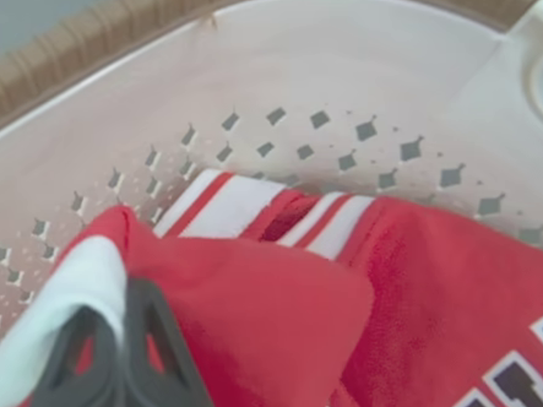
Prompt: How much more distant from the viewpoint is the spot at pixel (267, 179) than the spot at pixel (365, 65)?
a) 67 millimeters
b) 33 millimeters
Response: b

Prompt: In this photo, does the spot at pixel (231, 49) lie less than 79 millimeters from the point the shot was taken from?
a) No
b) Yes
Response: a

Prompt: Find the depth of the spot at pixel (494, 28).
a) 97 millimeters
b) 142 millimeters
Response: b

Prompt: What depth does the camera see the spot at pixel (411, 204) at?
a) 179 millimeters
b) 88 millimeters
Response: a

